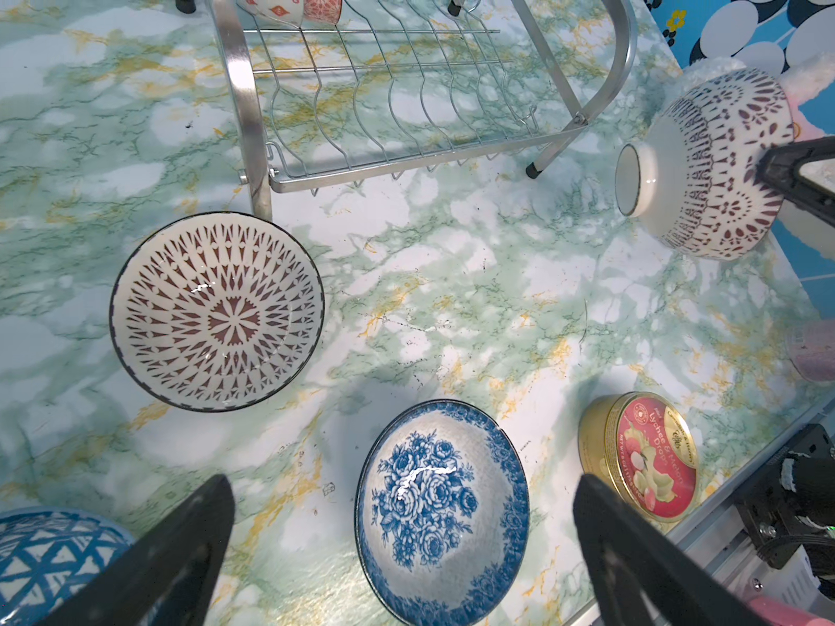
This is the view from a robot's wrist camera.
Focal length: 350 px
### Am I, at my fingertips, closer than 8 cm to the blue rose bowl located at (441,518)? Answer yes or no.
No

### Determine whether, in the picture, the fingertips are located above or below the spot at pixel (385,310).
The fingertips appear below the spot at pixel (385,310) in the picture.

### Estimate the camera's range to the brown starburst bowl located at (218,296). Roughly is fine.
About 25 cm.

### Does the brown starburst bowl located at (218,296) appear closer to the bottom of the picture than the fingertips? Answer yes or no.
No.

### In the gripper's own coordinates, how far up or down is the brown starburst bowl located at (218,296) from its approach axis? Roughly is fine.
Shift 3 cm down.

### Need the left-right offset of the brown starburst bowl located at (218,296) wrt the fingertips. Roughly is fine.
That's 13 cm to the left.

